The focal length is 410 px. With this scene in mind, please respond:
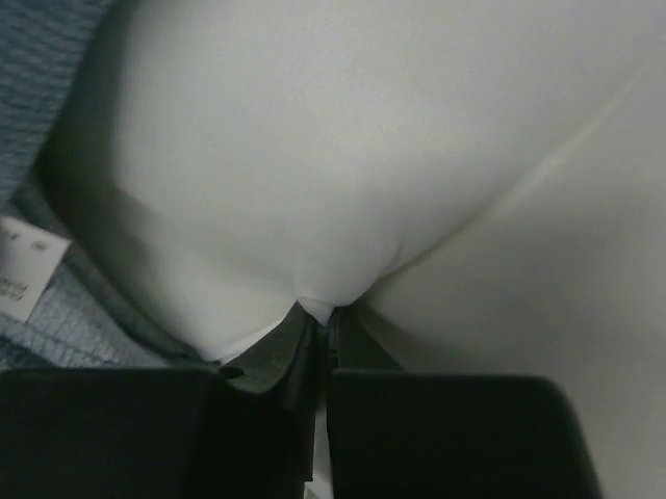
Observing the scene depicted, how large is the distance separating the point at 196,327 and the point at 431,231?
8.7cm

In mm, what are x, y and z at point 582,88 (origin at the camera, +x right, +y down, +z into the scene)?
(60, -40, 101)

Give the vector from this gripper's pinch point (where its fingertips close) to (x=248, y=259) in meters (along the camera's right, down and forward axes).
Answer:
(-0.024, -0.015, -0.020)

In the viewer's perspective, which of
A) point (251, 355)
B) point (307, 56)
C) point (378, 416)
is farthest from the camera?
point (307, 56)

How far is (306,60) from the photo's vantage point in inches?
4.40

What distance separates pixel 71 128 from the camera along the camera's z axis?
0.131 metres

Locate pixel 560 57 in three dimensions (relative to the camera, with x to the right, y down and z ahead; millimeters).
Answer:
(54, -47, 99)

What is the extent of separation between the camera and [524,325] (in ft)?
0.390

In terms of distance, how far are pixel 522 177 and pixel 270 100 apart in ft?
0.239

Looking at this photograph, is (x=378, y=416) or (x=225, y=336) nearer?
(x=378, y=416)

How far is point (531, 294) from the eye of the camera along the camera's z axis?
0.382ft

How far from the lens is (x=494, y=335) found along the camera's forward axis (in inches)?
4.77

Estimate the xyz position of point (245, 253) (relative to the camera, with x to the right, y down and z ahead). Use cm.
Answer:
(-3.0, 0.2, 12.9)

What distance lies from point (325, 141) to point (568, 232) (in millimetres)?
71

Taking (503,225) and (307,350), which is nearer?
(307,350)

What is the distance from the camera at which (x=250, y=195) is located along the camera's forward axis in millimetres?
122

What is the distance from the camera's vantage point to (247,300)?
13.7 cm

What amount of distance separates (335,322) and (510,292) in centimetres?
5.2

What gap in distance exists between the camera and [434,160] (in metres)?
0.109

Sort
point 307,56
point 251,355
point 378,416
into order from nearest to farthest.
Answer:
point 378,416, point 251,355, point 307,56

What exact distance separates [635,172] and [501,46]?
4.7 cm

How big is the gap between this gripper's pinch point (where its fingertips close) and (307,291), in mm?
24

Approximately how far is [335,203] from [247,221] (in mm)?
29

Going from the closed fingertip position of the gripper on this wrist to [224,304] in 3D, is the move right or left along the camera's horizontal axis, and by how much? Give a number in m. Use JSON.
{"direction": "left", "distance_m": 0.035}

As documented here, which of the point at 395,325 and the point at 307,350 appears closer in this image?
the point at 307,350

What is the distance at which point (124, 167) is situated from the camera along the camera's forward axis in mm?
130
